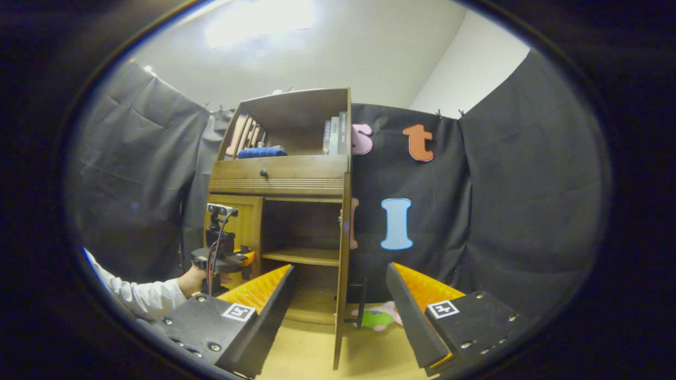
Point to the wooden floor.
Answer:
(322, 360)

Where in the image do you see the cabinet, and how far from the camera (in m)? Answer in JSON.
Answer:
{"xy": [286, 223], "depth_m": 0.877}

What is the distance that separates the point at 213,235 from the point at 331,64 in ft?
7.750

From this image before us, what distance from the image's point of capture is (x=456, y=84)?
3.754 ft

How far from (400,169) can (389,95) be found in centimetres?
195.5

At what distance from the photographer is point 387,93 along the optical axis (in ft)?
7.158

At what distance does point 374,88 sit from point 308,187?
2341 millimetres

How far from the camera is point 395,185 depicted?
946mm

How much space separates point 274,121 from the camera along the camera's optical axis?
3.197ft

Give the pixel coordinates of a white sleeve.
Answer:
(137,293)

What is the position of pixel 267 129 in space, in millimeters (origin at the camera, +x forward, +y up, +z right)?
(1048, 460, -471)

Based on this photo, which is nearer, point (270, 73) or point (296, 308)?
point (296, 308)

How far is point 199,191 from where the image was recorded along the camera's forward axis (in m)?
0.817

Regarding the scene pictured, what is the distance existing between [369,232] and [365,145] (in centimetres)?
56.8

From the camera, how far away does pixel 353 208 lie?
3.003 feet

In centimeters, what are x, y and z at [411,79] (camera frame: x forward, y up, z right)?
(182.9, 174.0, 100.5)

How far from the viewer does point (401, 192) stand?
929mm

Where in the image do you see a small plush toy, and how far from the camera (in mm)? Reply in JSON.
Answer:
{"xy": [380, 317], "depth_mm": 479}

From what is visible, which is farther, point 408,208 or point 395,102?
point 395,102

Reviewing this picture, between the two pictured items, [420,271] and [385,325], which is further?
[420,271]

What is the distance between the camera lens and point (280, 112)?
35.42 inches
